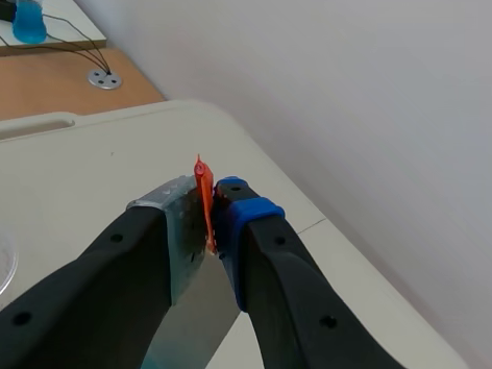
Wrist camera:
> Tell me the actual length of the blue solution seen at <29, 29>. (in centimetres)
roughly 8.9 cm
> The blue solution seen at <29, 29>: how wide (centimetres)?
roughly 5.9 cm
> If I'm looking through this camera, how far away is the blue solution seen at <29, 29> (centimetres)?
roughly 89.2 cm
